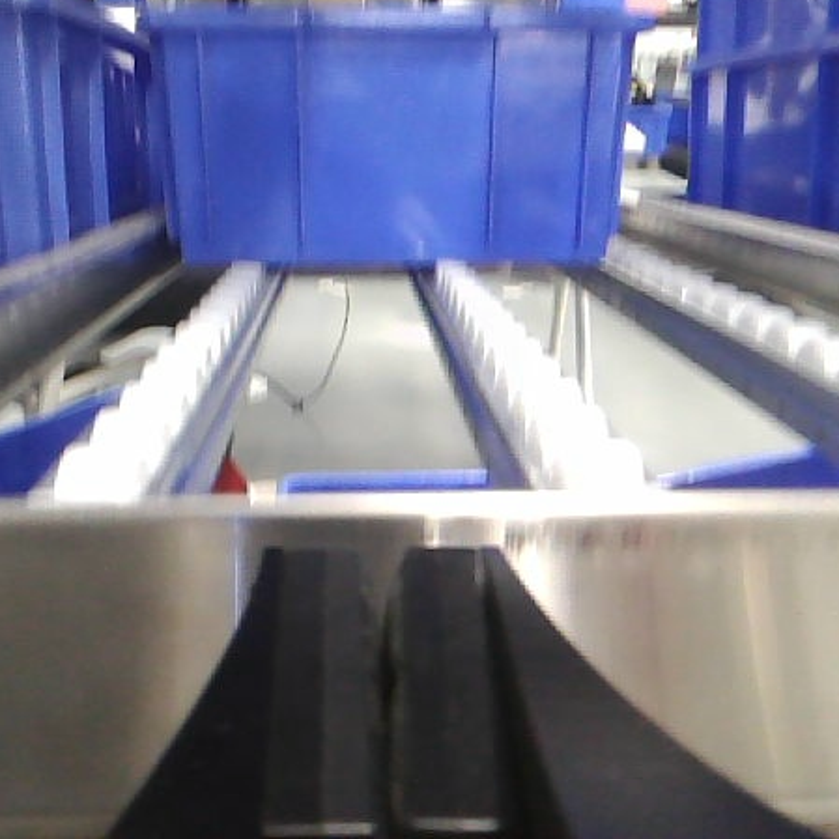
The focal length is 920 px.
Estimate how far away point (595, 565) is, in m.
0.204
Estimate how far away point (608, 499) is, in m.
0.207
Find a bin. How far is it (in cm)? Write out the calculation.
Location: (342, 137)
Endpoints: (170, 137), (621, 137)
Size in pixels = 621 - 170 = 451 px
True size ~ 32.3 cm
Distance = focal length * true size / size in pixels = 920 * 32.3 / 451 = 65.9 cm
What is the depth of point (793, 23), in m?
0.727
